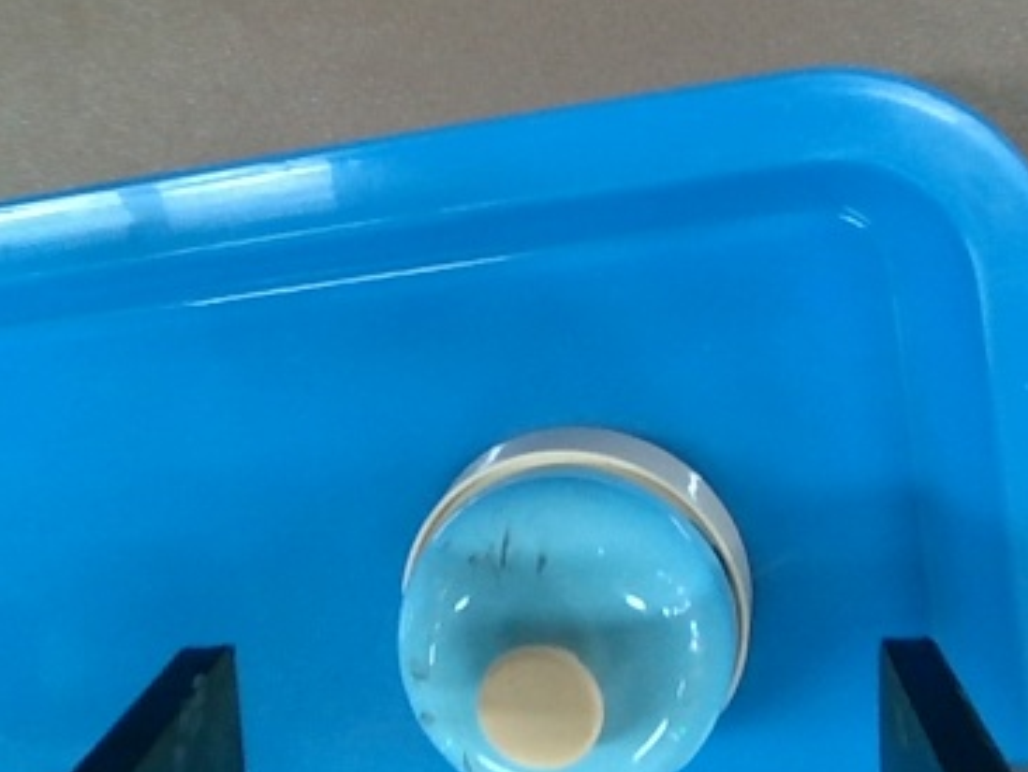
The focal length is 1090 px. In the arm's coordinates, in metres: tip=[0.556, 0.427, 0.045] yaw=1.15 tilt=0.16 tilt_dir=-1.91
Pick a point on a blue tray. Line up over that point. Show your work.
Blue tray: at (51, 442)
Where the gripper would land: (560, 656)
Offset right in the picture ≈ -0.114 m
Offset up in the picture ≈ 0.018 m
Picture right, in the arm's axes = (cos(yaw), sin(yaw)) = (cos(1.15), sin(1.15)) = (0.408, 0.913)
Picture up, in the arm's axes = (-sin(yaw), cos(yaw)) = (-0.913, 0.408)
Move = offset right × picture right + offset up × picture up = -0.114 × (0.408, 0.913) + 0.018 × (-0.913, 0.408) = (-0.063, -0.097) m
Goal = tip + move = (0.556, 0.427) + (-0.063, -0.097) = (0.493, 0.330) m
Length of the move = √((-0.063)² + (-0.097)²) = 0.116 m
Already lined up (within 0.02 m)? 0.116 ≥ 0.02, so no
